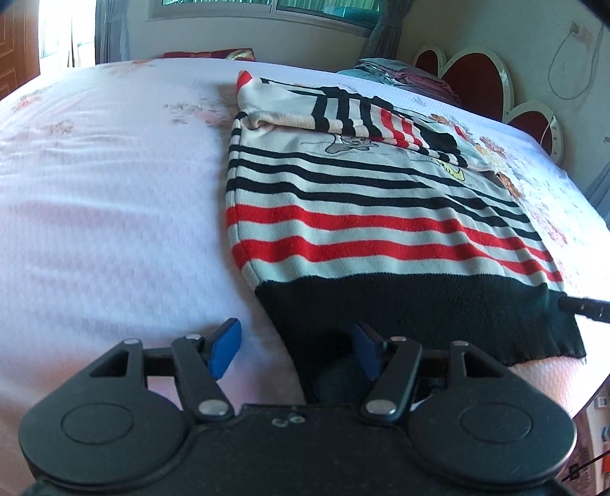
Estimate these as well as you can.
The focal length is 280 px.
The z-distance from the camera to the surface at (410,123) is 409 millimeters.
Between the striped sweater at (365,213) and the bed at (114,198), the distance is 214 millimeters.
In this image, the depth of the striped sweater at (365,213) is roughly 241 millimeters.
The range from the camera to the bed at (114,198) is 191 millimeters.
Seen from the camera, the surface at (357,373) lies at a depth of 141 millimeters.
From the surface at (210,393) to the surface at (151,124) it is 343 millimeters.
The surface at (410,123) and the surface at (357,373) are 422 millimeters apart.
